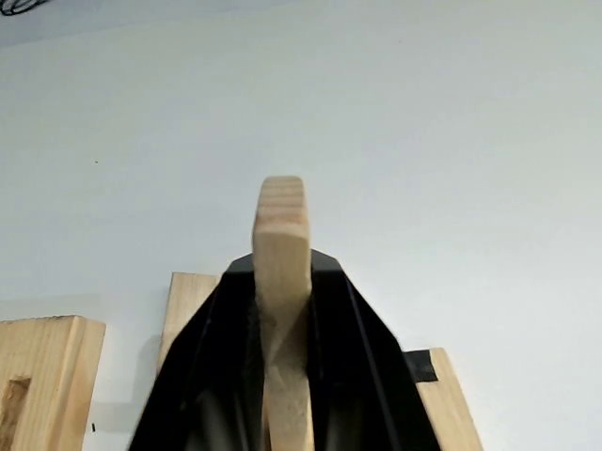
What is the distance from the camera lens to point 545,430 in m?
0.135

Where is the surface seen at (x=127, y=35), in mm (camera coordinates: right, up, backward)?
(-208, 259, -357)

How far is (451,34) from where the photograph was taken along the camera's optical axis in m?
0.297

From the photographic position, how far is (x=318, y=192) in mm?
216

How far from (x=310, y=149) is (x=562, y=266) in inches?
7.33

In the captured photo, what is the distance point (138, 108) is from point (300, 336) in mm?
306

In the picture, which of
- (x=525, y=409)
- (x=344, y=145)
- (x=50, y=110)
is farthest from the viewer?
(x=50, y=110)

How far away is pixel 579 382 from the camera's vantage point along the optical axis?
0.469 ft

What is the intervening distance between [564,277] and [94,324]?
282 mm

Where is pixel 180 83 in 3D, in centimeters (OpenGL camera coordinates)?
(-11.7, 16.5, -29.8)

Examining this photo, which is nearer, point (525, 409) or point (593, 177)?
point (525, 409)

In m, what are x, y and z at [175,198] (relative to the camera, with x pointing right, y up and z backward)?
(-0.093, 0.034, -0.226)

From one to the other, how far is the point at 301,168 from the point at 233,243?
3.23 inches

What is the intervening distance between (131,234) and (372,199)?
0.591 feet

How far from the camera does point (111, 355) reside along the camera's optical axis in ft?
0.562

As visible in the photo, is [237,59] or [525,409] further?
[237,59]

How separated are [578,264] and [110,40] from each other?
0.515m

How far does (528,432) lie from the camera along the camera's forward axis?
0.444ft

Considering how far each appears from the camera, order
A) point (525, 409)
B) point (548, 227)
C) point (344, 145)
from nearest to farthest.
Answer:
point (525, 409) < point (548, 227) < point (344, 145)

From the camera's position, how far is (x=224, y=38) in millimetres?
332

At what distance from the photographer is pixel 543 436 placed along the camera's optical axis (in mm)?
134

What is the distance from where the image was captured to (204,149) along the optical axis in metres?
0.248

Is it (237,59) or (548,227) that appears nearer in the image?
(548,227)
